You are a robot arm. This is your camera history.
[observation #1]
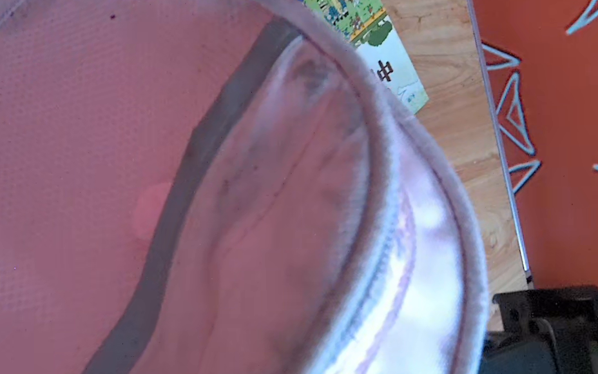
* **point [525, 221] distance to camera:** 709 mm
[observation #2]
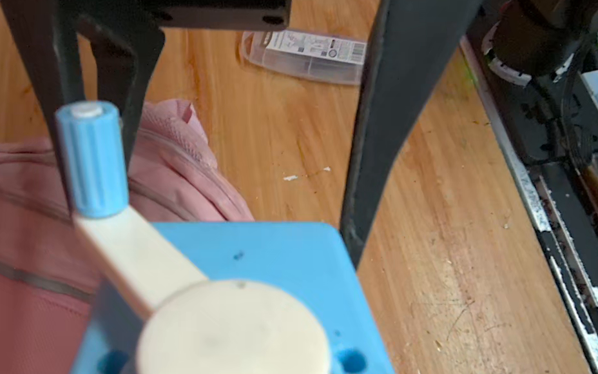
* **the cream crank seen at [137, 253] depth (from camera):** 73 mm
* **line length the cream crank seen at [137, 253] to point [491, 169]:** 377 mm
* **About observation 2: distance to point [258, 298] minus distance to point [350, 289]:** -27 mm
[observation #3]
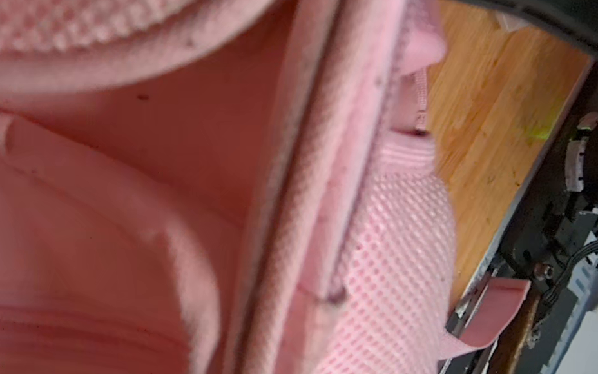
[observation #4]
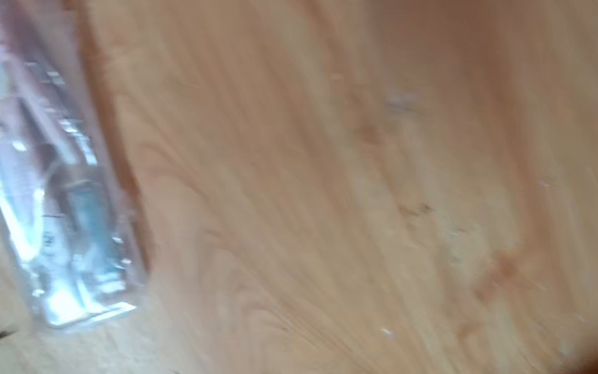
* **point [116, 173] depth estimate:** 166 mm
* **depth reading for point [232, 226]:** 188 mm
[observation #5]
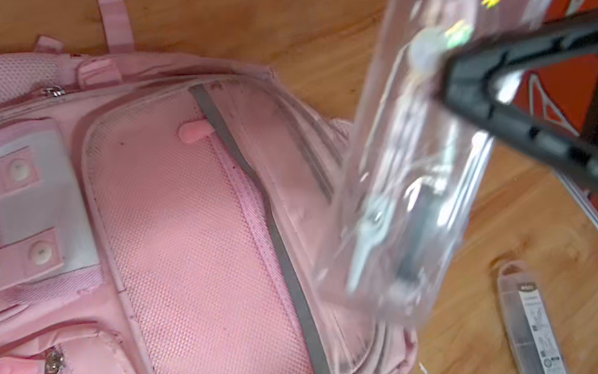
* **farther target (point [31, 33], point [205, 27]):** point [205, 27]
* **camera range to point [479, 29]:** 151 mm
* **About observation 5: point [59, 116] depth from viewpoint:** 295 mm
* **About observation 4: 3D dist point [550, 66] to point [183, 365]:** 211 mm
